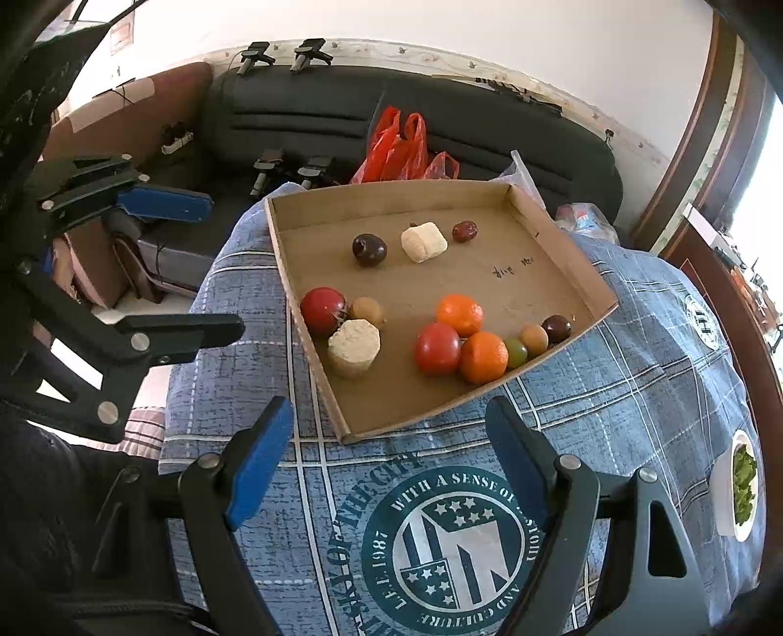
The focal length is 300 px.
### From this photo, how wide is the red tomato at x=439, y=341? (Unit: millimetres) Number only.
28

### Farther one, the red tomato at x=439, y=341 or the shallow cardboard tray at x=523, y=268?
shallow cardboard tray

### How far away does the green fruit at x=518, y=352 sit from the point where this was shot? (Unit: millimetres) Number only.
208

